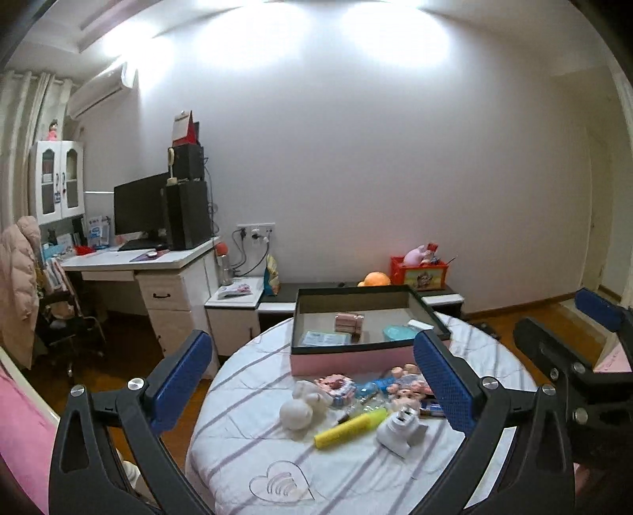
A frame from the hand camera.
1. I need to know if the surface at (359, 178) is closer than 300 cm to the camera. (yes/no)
Yes
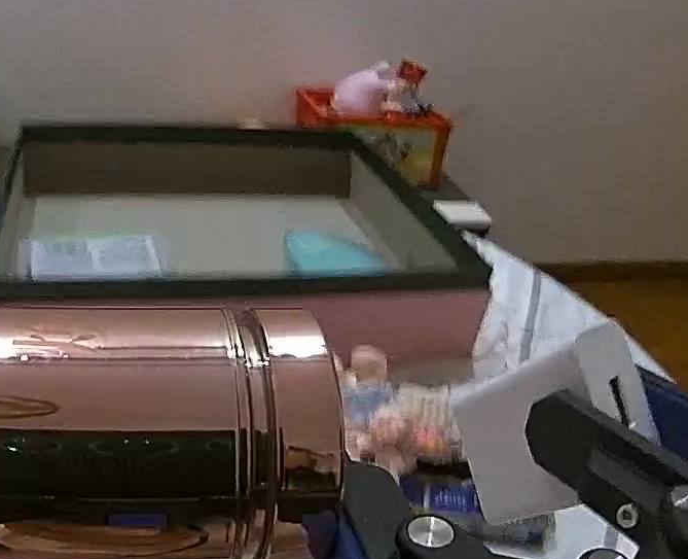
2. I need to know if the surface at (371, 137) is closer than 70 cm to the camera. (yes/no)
No
